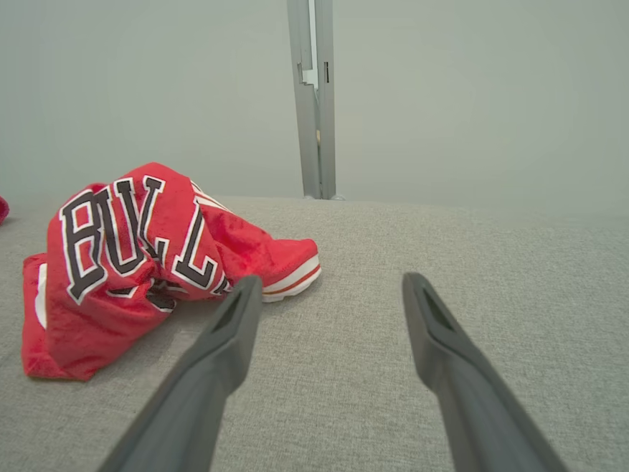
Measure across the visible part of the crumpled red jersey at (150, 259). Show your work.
True span ≈ 9.8 cm
Edges: (117, 178), (172, 312)
Span in pixels = sqrt((172 - 117)^2 + (312 - 178)^2) = 145 px
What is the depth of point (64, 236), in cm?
20.4
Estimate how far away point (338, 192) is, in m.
0.79
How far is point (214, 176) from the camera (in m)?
0.82
